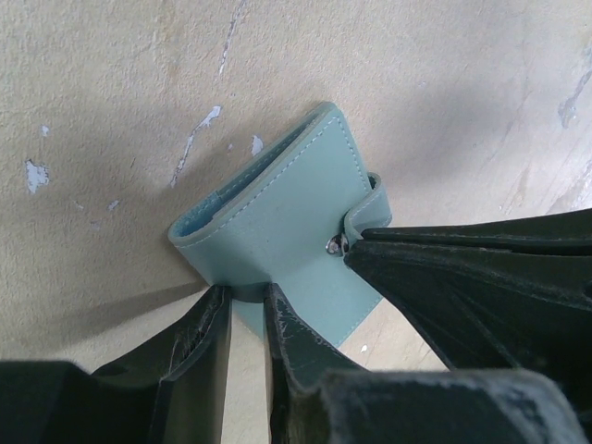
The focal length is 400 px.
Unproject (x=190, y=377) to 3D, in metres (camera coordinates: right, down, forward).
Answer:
(-0.018, 0.027, 0.067)

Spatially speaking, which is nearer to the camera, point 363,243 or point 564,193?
point 363,243

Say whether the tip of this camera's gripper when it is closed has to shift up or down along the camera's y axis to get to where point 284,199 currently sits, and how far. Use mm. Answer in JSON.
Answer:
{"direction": "up", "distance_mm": 34}

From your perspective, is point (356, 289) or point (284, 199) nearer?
point (284, 199)

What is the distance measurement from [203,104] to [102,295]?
2.78 inches

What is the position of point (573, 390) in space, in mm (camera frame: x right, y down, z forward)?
(77, 47, 115)

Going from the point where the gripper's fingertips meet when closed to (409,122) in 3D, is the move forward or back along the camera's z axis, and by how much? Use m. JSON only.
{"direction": "forward", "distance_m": 0.045}

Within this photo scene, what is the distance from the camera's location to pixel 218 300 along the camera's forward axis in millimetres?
119

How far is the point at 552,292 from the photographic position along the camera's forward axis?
105 mm

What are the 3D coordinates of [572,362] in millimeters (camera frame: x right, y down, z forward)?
(78, 40, 116)

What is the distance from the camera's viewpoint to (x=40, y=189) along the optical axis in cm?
10.3

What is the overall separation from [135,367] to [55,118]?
7.0cm

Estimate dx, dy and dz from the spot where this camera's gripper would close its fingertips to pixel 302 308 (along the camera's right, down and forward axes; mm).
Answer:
(21, 10, 19)

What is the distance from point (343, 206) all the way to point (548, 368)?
0.08 metres

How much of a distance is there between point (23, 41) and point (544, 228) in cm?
14.7

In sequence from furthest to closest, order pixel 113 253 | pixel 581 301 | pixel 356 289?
pixel 356 289 → pixel 113 253 → pixel 581 301

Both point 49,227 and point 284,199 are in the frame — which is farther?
point 284,199

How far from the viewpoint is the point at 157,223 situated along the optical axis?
13.0 centimetres

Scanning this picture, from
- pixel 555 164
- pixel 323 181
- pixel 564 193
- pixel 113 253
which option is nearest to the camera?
pixel 113 253

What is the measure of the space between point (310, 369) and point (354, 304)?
12.0cm

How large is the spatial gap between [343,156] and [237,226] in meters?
0.05

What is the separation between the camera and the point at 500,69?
22.5 cm

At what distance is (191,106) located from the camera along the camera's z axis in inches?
4.78

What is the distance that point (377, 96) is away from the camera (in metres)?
0.17

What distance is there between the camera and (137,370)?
6.7 cm

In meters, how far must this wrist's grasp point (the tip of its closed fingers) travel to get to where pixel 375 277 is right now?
0.05

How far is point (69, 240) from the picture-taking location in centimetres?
11.3
